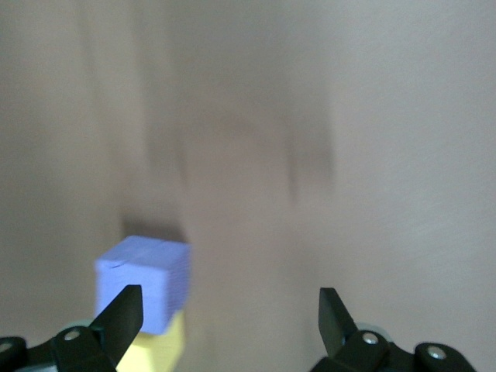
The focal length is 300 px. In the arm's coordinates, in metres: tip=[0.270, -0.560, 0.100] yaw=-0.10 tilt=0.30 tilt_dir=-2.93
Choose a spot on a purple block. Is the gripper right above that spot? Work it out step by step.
Purple block: at (156, 263)
Going straight down, the gripper lands at: (273, 238)
Gap right in the image ≈ -0.086 m
Gap up in the image ≈ -0.013 m
Image right, in the arm's axes = (cos(yaw), sin(yaw)) = (cos(-0.10), sin(-0.10)) = (0.995, -0.100)
Image up, in the arm's axes = (-sin(yaw), cos(yaw)) = (0.100, 0.995)
Move = gap right · image right + gap up · image up = -0.086 · (0.995, -0.100) + (-0.013) · (0.100, 0.995) = (-0.087, -0.004) m
Target = tip + move = (0.270, -0.560) + (-0.087, -0.004) = (0.183, -0.564) m
Distance to move = √((-0.087)² + (-0.004)²) = 0.087 m
Lined up (within 0.02 m)? 0.087 ≥ 0.02, so no
